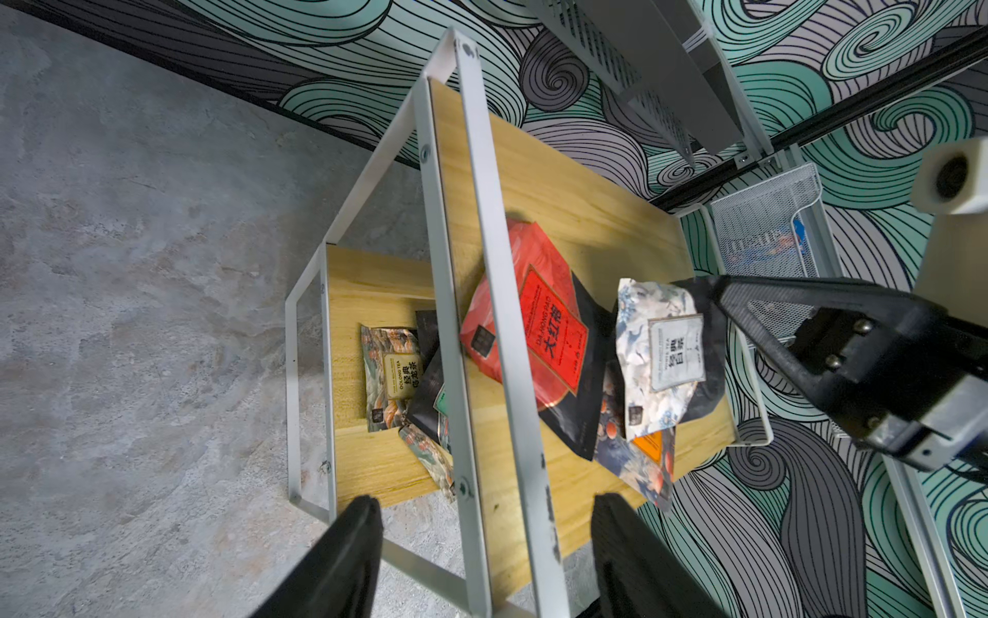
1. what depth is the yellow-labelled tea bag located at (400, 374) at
29.1 cm
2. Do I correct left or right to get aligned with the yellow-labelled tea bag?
Left
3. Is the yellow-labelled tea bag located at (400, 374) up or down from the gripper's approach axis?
Down
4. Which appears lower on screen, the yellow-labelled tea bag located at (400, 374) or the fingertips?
The fingertips
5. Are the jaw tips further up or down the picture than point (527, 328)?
Down
